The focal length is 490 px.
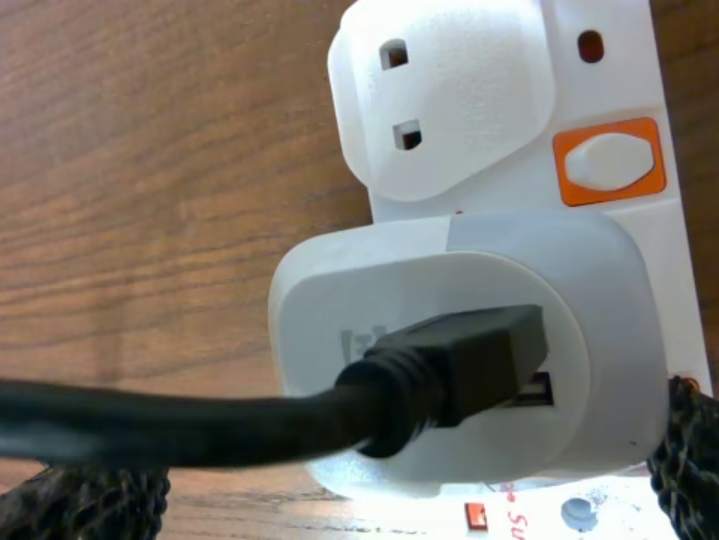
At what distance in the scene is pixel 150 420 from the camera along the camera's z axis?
3.3 centimetres

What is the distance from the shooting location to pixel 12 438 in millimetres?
32

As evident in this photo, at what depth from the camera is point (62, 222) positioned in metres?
0.195

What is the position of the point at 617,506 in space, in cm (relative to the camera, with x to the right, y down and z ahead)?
(5.5, 5.0, 9.9)

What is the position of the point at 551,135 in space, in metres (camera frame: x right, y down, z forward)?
(0.039, -0.027, 0.095)

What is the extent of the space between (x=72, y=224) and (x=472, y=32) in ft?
0.546

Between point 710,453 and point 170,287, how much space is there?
0.529 ft

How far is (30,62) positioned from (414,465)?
212 millimetres

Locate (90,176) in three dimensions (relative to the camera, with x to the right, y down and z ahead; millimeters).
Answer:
(-100, -35, 187)

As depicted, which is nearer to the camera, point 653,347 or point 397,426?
point 397,426

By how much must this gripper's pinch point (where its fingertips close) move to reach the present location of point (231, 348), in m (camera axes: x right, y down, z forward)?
(-0.048, -0.008, 0.072)

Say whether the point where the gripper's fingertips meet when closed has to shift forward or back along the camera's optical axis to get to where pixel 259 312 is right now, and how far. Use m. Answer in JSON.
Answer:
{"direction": "forward", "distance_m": 0.066}

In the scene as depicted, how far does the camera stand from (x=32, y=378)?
210 millimetres

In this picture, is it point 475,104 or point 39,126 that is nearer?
point 475,104

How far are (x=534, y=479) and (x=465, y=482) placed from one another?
0.035 ft

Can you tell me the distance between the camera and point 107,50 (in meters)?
0.179

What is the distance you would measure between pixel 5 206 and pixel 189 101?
0.339 feet

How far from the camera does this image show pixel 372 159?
110 mm

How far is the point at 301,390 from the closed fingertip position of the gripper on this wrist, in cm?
2.0

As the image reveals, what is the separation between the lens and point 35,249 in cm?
20.2

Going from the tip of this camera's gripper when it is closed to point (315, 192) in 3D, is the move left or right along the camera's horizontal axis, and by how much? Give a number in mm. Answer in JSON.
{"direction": "left", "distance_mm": 18}

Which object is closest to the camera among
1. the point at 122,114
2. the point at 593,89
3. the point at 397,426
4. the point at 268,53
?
the point at 397,426

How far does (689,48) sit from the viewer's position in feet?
0.352

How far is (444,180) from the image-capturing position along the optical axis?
4.10 inches

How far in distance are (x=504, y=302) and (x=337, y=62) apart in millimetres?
70

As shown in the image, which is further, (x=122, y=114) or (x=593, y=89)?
(x=122, y=114)

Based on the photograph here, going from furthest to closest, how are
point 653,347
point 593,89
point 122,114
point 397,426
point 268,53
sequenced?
1. point 122,114
2. point 268,53
3. point 593,89
4. point 653,347
5. point 397,426
